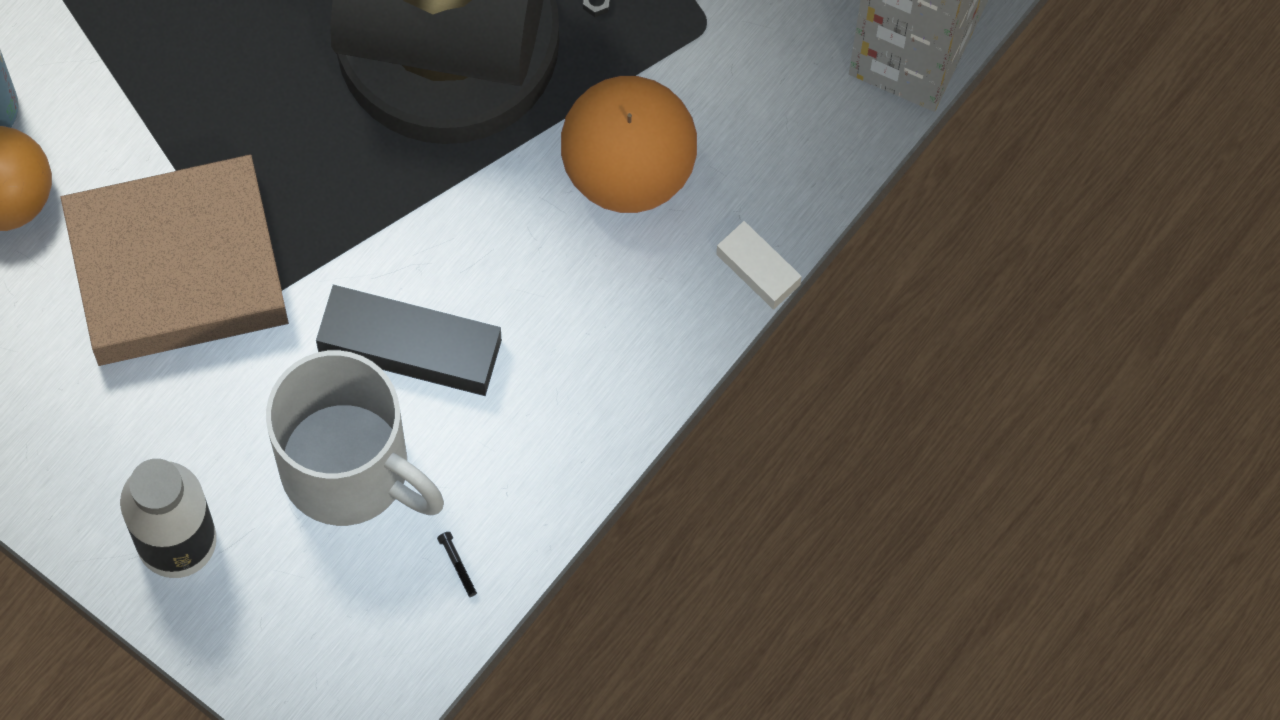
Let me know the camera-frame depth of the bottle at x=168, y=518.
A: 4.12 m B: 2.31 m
B
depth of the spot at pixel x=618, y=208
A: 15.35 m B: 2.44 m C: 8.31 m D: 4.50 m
B
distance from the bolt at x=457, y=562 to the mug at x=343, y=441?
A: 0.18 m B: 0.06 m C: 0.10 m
C
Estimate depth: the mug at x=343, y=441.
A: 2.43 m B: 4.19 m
A
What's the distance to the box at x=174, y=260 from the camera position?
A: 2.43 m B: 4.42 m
A
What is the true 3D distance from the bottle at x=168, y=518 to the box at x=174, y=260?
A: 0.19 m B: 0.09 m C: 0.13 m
A
